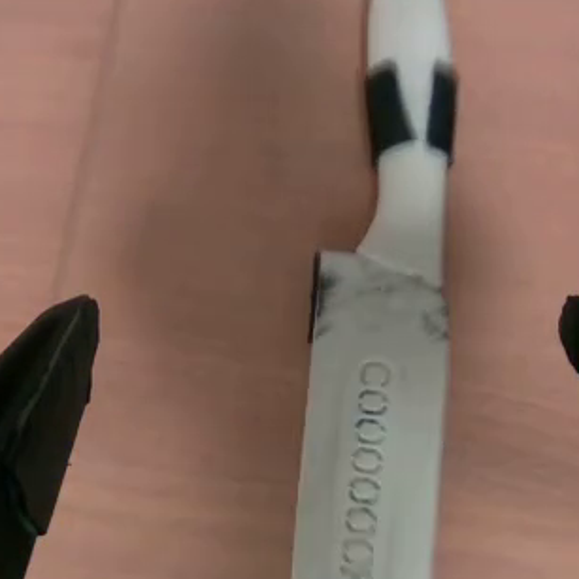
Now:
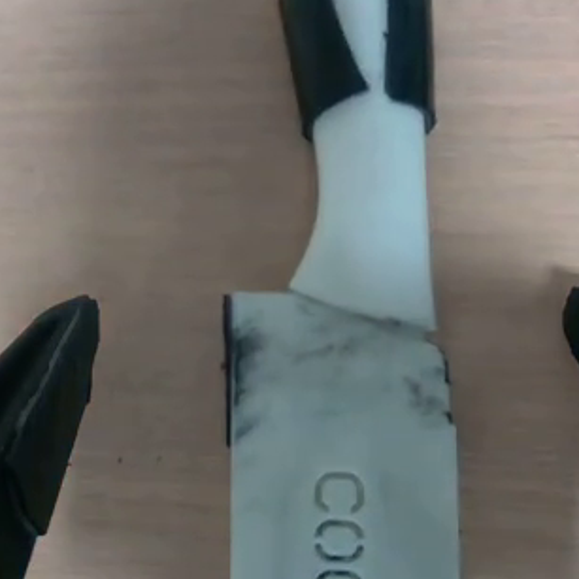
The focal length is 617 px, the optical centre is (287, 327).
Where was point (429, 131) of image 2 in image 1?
[449, 167]
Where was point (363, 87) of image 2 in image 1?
[412, 137]
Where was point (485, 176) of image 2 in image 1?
[478, 203]
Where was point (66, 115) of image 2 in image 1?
[218, 135]
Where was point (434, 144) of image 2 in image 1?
[449, 180]
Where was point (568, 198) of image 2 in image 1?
[527, 222]
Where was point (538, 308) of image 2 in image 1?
[502, 285]
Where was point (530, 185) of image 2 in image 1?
[505, 212]
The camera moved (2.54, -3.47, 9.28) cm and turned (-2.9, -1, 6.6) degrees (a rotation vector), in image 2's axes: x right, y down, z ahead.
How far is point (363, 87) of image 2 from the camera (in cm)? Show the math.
Match in image 1: (412, 137)
Lens distortion: small
With the camera's turn undone = (412, 137) rotated by (2.9, 1, -6.6) degrees = (401, 87)
Disparity in x = 401 - 363 = 38 px
Pixels from centre = 401 - 287 = 114 px
Depth = (focal length * move right - pixels from centre * move ahead) / disparity = (617 * 2.54 - 114 * 9.28) / 38 = (1567.18 - 1057.92) / 38 = 509.26 / 38 = 13.4 cm
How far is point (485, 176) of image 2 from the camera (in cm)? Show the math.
Match in image 1: (478, 203)
Lens distortion: small
With the camera's turn undone = (478, 203) rotated by (2.9, 1, -6.6) degrees = (475, 147)
Disparity in y = 147 - 176 = -29 px
Pixels from centre = 147 - 327 = -180 px
Depth = (focal length * move down - pixels from centre * move ahead) / disparity = (617 * (-3.47) - (-180) * 9.28) / (-29) = (-2140.99 - (-1670.4)) / (-29) = -470.59 / (-29) = 16.2 cm
